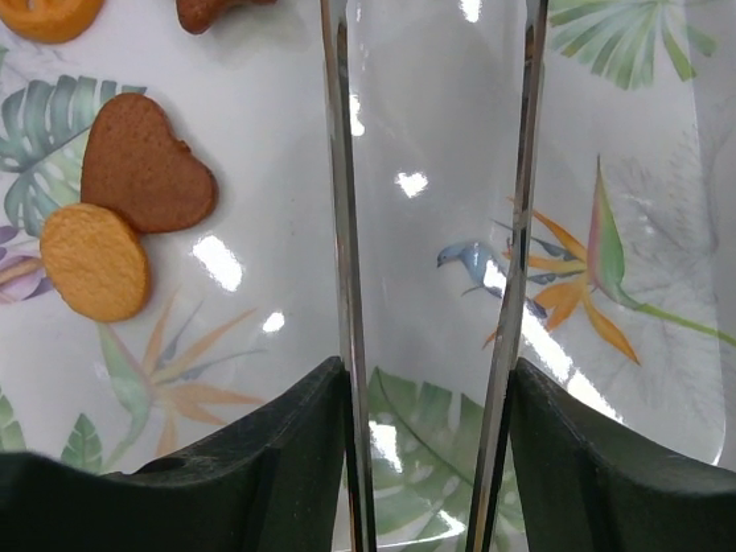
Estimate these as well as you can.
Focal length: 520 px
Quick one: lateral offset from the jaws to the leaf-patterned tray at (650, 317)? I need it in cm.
8.2 centimetres right

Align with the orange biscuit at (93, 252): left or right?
left

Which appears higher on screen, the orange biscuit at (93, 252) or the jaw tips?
the orange biscuit at (93, 252)

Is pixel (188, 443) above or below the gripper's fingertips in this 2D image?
below

